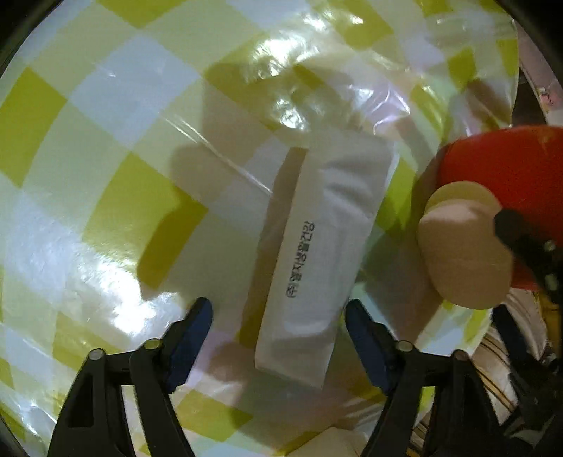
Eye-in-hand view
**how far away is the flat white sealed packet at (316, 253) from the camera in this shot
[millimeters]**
Depth: 99 mm.

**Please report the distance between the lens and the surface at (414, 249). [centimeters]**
13.6 cm, roughly.

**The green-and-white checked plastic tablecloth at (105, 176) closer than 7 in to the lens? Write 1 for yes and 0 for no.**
1

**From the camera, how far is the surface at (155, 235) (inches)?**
The surface at (155, 235) sits about 4.0 in away.

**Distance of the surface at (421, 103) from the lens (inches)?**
The camera is 5.1 in from the surface at (421, 103).

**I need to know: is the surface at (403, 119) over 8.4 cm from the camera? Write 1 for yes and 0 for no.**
1

